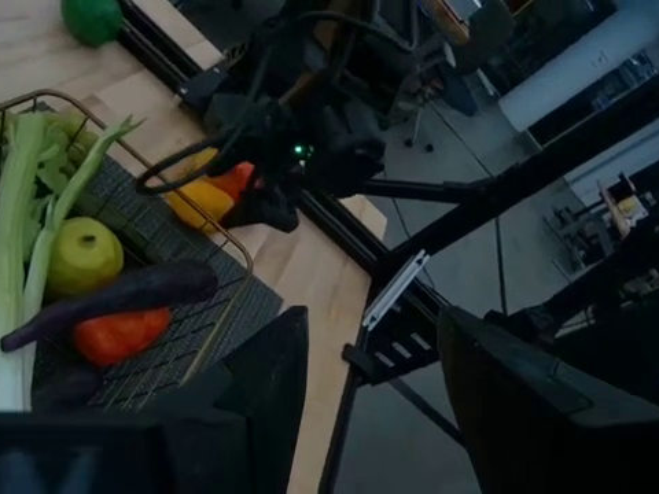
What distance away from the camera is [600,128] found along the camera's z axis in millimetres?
541

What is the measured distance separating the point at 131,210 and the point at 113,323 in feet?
0.613

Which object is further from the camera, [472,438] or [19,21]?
[19,21]

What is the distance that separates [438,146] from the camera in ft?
13.863

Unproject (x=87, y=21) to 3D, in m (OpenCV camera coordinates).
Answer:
(-0.300, -0.279, 0.552)

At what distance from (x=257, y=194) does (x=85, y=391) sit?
228 millimetres

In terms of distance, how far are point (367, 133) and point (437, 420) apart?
213.5 cm

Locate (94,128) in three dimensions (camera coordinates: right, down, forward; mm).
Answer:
(-275, -139, 521)

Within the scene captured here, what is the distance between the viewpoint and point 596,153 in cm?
55.4

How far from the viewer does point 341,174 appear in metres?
0.402

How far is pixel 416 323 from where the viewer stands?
31.59 inches

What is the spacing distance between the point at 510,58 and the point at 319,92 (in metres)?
5.814

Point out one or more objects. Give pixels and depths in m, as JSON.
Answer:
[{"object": "red-orange pepper", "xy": [121, 334], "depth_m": 0.352}, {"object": "eggplant", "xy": [116, 301], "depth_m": 0.321}]

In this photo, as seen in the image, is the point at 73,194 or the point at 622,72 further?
the point at 622,72

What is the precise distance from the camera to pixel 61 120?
43.7 cm

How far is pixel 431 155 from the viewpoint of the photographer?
156.58 inches

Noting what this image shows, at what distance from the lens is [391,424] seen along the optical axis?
6.466ft

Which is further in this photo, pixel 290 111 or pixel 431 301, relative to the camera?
pixel 431 301
